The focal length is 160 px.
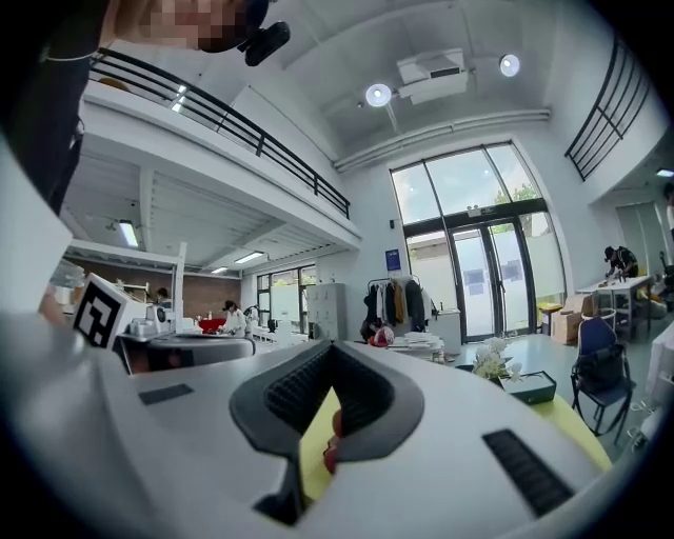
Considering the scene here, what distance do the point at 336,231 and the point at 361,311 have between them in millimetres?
1872

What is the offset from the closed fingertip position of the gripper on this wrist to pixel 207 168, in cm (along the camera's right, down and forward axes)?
(-120.4, -95.1, 101.8)

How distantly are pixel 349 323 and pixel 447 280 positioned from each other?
2.376 m

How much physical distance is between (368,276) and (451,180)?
3.054m

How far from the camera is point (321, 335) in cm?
347.8

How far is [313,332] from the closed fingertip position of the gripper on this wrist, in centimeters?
378.0

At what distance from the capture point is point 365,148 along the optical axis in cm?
343.4

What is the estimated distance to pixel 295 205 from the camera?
2.086 metres

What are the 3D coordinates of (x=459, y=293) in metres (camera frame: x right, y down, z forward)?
(2.495, 0.598, 2.691)

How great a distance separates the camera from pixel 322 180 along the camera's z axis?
3.089m

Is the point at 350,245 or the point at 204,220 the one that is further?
the point at 350,245

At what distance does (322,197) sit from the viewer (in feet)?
10.510

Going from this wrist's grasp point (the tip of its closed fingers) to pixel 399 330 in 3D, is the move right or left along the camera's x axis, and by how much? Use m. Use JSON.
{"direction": "right", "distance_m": 1.187}

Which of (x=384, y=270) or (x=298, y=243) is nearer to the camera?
(x=384, y=270)

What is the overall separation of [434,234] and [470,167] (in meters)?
1.969

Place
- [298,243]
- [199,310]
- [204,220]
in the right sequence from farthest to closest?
[199,310]
[298,243]
[204,220]

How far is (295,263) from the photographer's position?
4977mm

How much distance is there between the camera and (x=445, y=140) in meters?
2.749

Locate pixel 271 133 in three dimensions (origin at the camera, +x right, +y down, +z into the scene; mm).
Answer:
(-1147, -2321, 2230)

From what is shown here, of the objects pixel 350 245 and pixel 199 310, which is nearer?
pixel 350 245

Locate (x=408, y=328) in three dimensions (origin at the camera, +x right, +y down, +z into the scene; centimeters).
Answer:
(132.1, 119.7, 262.8)

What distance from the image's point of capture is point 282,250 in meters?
4.280

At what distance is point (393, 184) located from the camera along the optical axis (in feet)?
11.812

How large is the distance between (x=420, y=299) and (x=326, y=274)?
2380 millimetres

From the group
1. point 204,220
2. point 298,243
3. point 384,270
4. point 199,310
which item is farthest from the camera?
point 199,310

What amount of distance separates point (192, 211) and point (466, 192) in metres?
5.314

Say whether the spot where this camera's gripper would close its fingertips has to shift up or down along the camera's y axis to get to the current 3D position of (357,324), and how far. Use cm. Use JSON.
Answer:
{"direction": "down", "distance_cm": 135.8}
